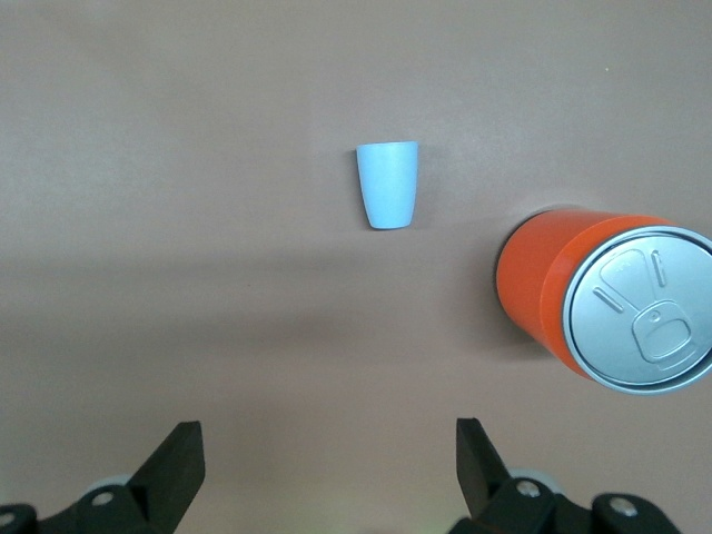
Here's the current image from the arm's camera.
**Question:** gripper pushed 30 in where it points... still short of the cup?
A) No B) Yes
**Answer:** A

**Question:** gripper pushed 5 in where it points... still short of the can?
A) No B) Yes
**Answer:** B

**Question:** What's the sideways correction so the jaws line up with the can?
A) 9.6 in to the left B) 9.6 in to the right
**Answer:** B

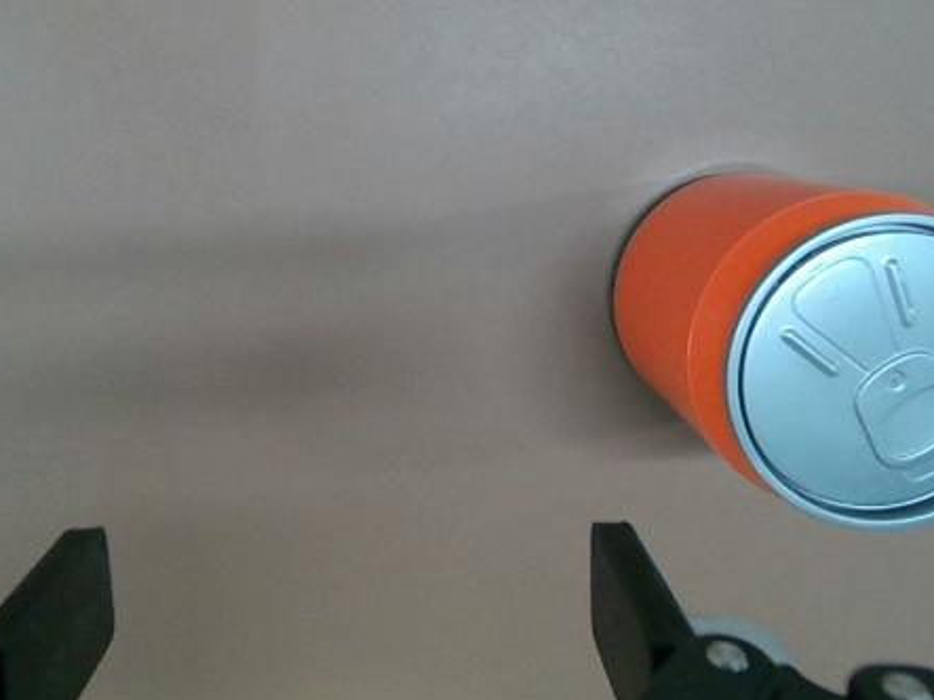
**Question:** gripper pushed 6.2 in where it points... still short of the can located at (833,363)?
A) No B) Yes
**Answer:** B

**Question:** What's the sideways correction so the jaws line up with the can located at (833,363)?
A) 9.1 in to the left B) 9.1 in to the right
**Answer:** B

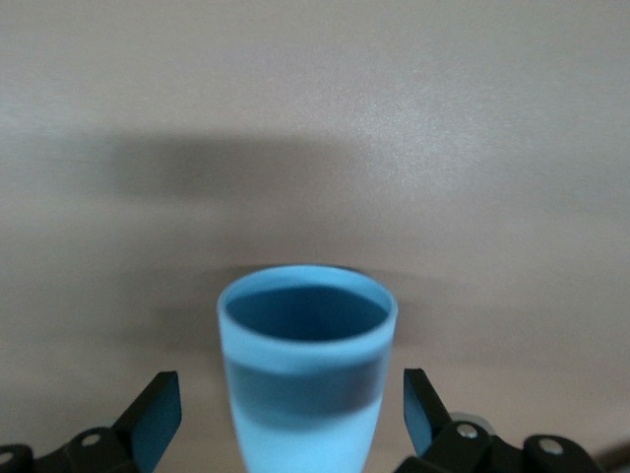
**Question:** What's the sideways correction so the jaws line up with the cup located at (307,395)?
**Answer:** 0.3 in to the right.

